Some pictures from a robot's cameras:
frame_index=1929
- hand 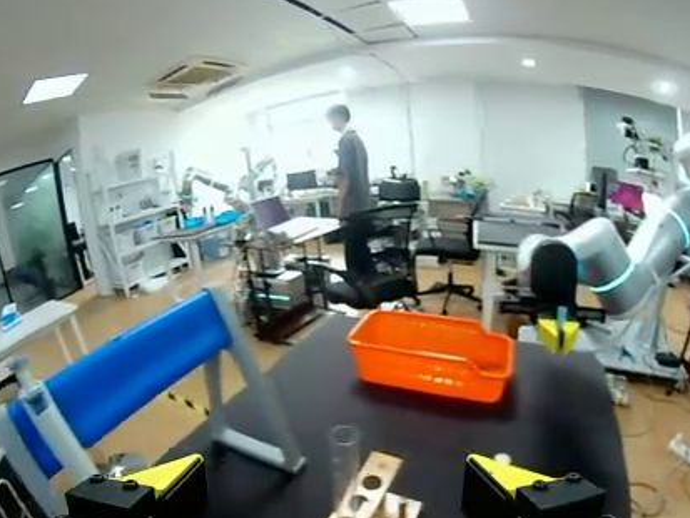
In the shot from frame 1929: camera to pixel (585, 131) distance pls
roughly 13.0 feet
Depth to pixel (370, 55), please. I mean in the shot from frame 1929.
roughly 12.2 feet
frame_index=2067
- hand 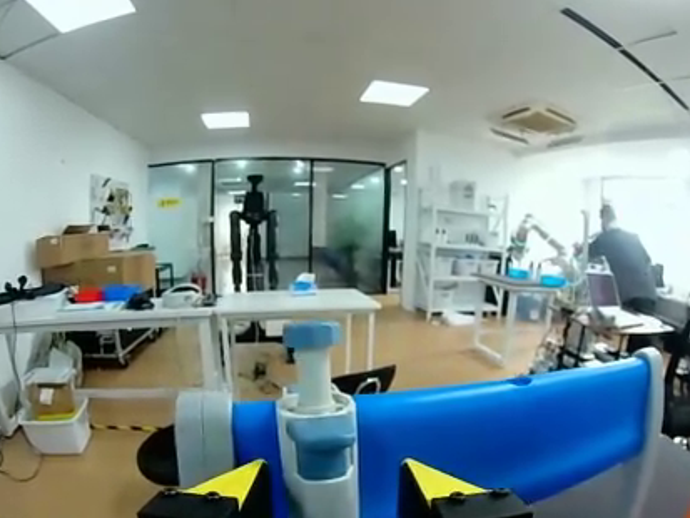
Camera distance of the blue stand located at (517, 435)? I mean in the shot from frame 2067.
roughly 0.4 feet
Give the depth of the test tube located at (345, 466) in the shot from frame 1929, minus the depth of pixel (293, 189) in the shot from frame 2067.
-17.8 feet
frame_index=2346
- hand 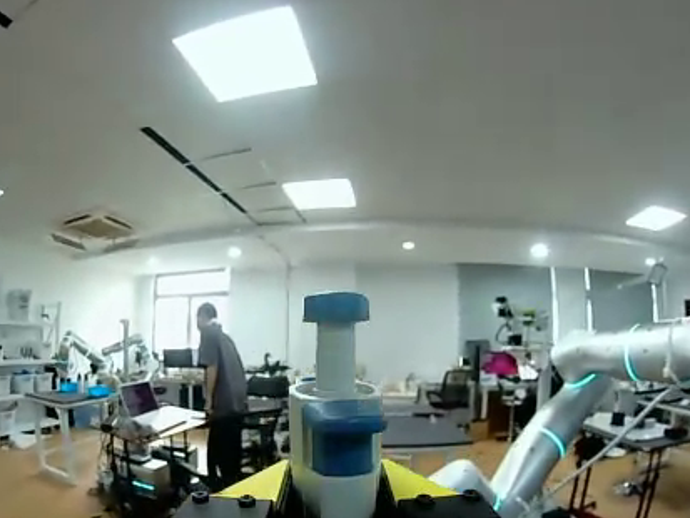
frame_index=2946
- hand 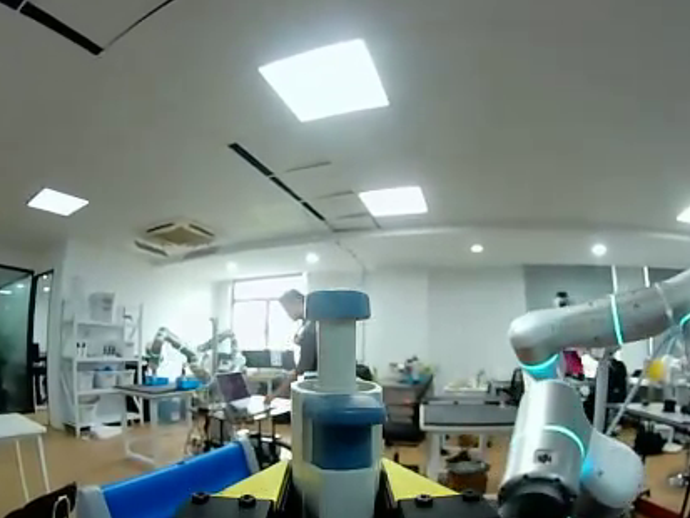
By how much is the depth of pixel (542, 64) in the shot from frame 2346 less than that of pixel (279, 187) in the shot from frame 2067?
13.6 feet
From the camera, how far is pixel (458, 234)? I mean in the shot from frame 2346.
roughly 13.5 feet
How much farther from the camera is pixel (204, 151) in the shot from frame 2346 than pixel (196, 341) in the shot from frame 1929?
6.9 feet
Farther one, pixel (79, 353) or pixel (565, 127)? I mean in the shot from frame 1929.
pixel (565, 127)
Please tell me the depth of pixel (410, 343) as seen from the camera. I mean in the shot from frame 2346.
roughly 16.5 feet
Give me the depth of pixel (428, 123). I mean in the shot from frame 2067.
roughly 14.4 feet
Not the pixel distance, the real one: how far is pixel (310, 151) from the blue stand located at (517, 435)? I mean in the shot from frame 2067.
roughly 19.0 feet
